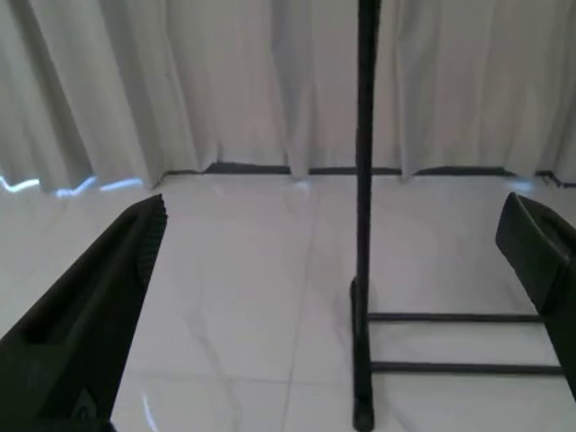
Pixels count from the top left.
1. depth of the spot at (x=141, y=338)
39.9 inches.
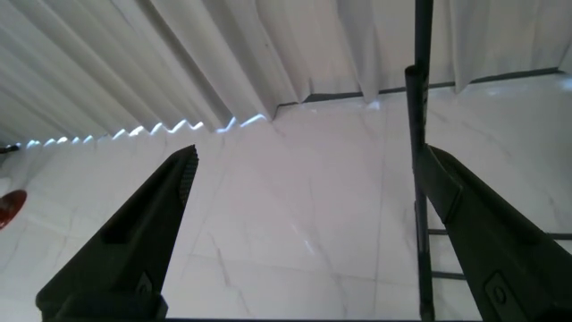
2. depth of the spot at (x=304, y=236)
45.3 inches.
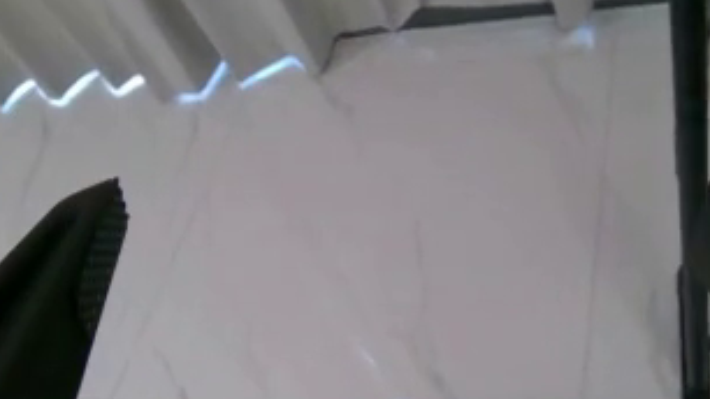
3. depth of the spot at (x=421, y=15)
63.9 inches.
